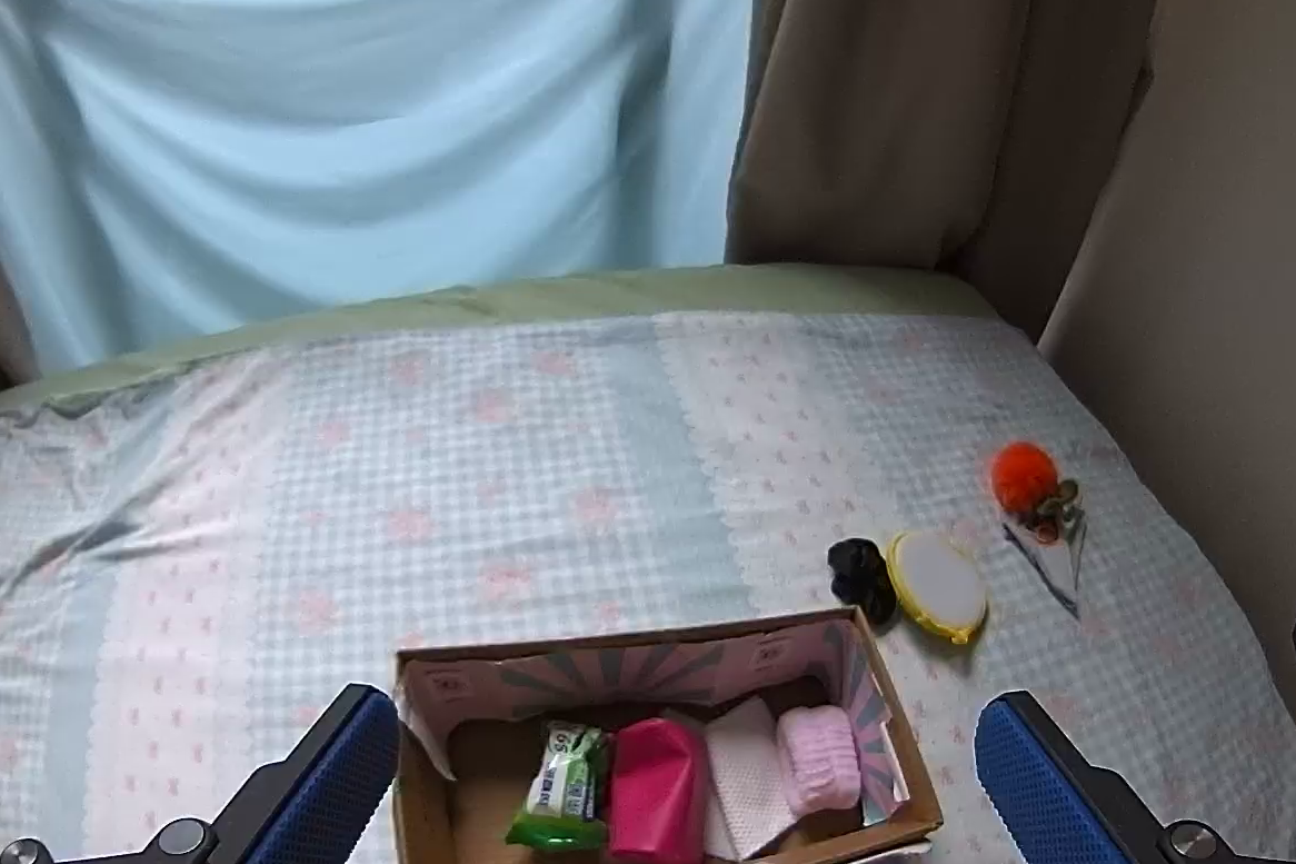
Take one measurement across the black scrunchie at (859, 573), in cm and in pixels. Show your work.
Real span ≈ 8.0 cm
Edge pixels: (847, 538), (874, 626)
Span in the image = √((874 - 847)² + (626 - 538)²) = 92 px
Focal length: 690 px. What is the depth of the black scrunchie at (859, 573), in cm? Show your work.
Depth = focal length · real span / span in the image = 690 · 8.0 / 92 = 60.0 cm
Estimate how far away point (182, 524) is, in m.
0.547
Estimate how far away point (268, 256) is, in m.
0.895
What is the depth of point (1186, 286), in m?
0.754
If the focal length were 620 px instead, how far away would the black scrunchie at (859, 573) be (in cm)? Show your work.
Depth = focal length · real span / span in the image = 620 · 8.0 / 92 = 53.9 cm
